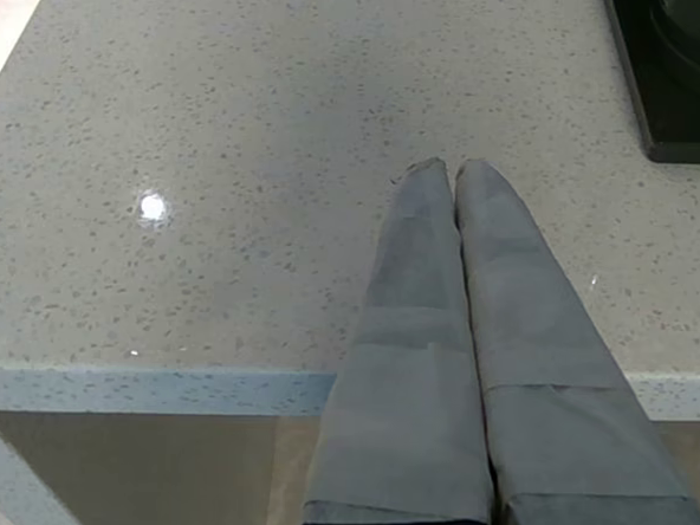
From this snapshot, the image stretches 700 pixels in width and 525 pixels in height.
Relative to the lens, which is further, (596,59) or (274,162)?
(596,59)

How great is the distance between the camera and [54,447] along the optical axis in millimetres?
437

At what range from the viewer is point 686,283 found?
0.34 meters

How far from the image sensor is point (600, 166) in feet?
1.26

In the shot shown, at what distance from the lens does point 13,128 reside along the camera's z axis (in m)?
0.42

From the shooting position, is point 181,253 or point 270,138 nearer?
point 181,253

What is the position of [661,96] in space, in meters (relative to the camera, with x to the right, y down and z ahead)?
(0.167, -0.090, 0.402)

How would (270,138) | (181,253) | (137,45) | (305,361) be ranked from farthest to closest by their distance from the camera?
(137,45) → (270,138) → (181,253) → (305,361)

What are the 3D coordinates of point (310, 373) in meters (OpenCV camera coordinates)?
(-0.017, 0.045, 0.318)

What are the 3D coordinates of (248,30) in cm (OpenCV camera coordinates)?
(-6.2, -14.2, 46.3)

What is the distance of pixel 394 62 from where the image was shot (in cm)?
44.1

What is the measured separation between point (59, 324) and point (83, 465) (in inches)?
6.88

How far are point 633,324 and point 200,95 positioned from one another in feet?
0.85

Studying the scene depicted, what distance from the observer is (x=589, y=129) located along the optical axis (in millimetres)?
401

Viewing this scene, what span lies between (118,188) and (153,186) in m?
0.02

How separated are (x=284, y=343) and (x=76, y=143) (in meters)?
0.17

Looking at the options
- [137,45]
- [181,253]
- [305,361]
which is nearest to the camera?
[305,361]

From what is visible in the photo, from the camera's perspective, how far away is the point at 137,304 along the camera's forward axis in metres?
0.34

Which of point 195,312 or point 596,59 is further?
point 596,59

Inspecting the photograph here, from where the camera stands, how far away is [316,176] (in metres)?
0.39

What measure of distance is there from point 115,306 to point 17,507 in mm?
187

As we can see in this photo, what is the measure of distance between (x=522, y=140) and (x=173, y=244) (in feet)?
0.60

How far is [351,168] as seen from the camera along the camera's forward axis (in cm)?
38.9
